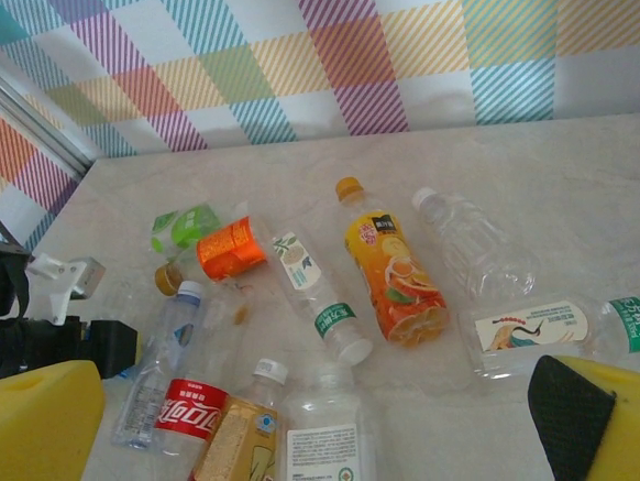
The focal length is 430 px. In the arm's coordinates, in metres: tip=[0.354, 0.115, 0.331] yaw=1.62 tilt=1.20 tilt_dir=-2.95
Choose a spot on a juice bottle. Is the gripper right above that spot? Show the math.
Juice bottle: pixel (395, 276)
Where the gripper would land: below the image
Offset right in the image ≈ -0.012 m
Offset up in the image ≈ 0.184 m
Image right, in the arm's axes = (cos(yaw), sin(yaw)) = (cos(1.62), sin(1.62)) = (-0.049, 0.999)
Image up, in the arm's axes = (-sin(yaw), cos(yaw)) = (-0.999, -0.049)
Move = offset right × image right + offset up × image up = -0.012 × (-0.049, 0.999) + 0.184 × (-0.999, -0.049) = (-0.183, -0.021) m
Target = tip + move = (0.354, 0.115) + (-0.183, -0.021) = (0.171, 0.094) m
Distance to move = √((-0.183)² + (-0.021)²) = 0.184 m
Lined up (within 0.02 m)? 0.184 ≥ 0.02, so no
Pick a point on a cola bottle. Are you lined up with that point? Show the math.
Cola bottle: pixel (187, 419)
Where the gripper would land: below the image
Offset right in the image ≈ -0.219 m
Offset up in the image ≈ 0.083 m
Image right, in the arm's axes = (cos(yaw), sin(yaw)) = (cos(1.62), sin(1.62)) = (-0.049, 0.999)
Image up, in the arm's axes = (-sin(yaw), cos(yaw)) = (-0.999, -0.049)
Move = offset right × image right + offset up × image up = -0.219 × (-0.049, 0.999) + 0.083 × (-0.999, -0.049) = (-0.072, -0.223) m
Target = tip + move = (0.354, 0.115) + (-0.072, -0.223) = (0.282, -0.108) m
Distance to move = √((-0.072)² + (-0.223)²) = 0.234 m
Lined up (within 0.02 m)? 0.234 ≥ 0.02, so no
